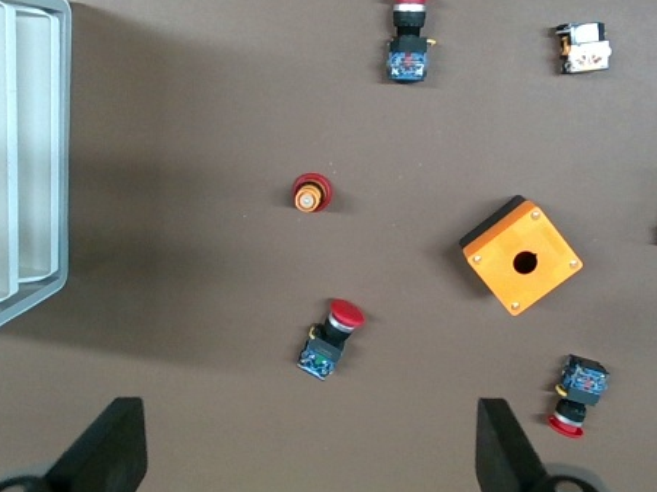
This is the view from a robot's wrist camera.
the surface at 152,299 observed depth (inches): 23.8
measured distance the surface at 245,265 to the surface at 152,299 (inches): 4.3
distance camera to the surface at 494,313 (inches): 22.7
